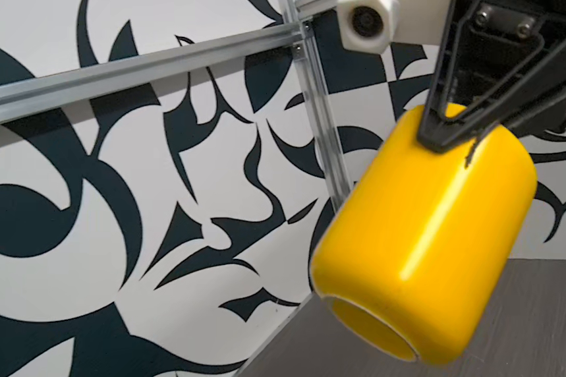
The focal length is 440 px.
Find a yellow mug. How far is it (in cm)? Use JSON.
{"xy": [411, 252], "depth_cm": 18.4}
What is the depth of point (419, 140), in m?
0.204
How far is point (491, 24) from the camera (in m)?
0.214
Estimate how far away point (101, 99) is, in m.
0.549
